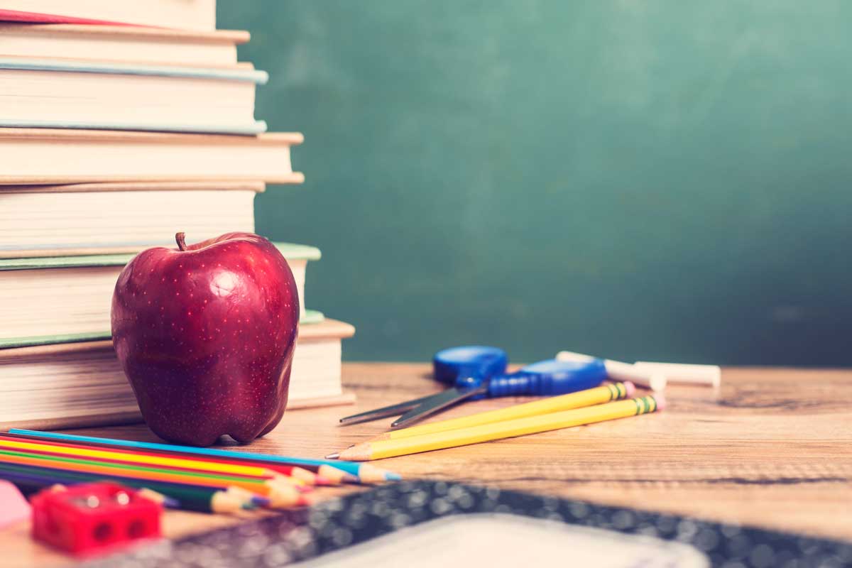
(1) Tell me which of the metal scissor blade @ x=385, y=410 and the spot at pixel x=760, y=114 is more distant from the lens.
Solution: The spot at pixel x=760, y=114.
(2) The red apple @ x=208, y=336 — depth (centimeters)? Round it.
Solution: 54 cm.
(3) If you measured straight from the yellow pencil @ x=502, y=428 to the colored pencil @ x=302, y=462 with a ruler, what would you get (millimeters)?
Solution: 99 mm.
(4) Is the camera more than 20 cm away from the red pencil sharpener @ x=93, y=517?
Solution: Yes.
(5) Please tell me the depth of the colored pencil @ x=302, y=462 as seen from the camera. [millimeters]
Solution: 515 mm.
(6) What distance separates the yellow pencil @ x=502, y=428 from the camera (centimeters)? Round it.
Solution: 58 cm.
